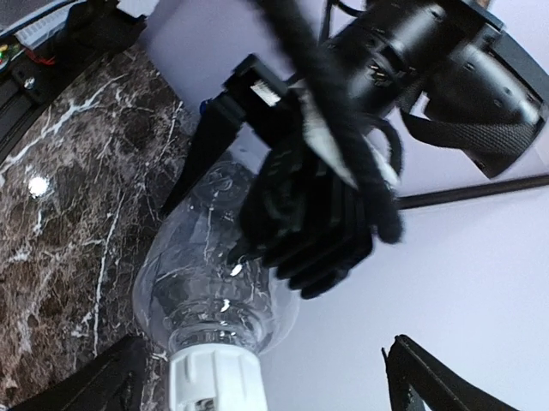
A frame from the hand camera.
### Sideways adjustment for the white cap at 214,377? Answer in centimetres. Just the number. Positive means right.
-1.5

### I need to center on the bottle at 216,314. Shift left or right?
left

